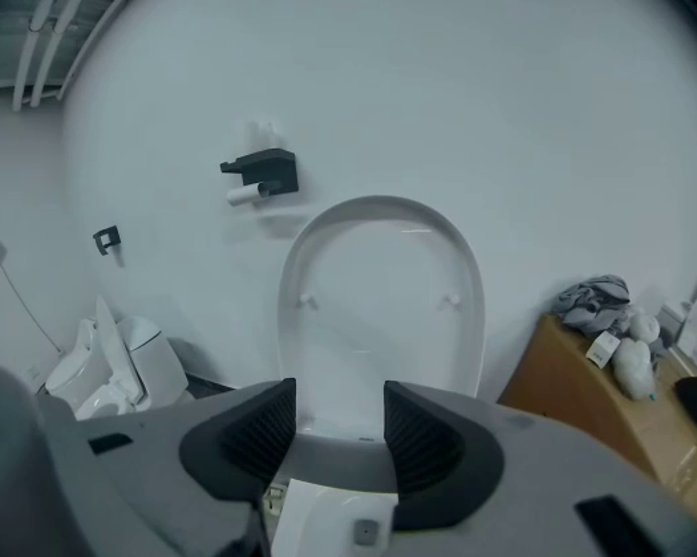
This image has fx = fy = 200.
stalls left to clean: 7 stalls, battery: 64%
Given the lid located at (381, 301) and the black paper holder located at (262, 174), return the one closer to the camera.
The lid.
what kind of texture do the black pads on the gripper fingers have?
they have thin parallel ridges running across them.
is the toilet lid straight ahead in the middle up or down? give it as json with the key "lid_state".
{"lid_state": "up"}
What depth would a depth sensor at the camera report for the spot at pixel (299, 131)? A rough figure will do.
It's 45 centimetres away.
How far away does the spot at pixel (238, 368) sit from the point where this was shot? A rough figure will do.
Its depth is about 89 centimetres.
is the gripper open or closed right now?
the gripper is open, with a gap between its two fingers.
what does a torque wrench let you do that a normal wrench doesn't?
it lets you tighten a bolt to a specific set torque so you don't over- or under-tighten it.
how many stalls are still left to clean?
there are 7 stalls left to clean.
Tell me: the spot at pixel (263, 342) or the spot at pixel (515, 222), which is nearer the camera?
The spot at pixel (515, 222), I think.
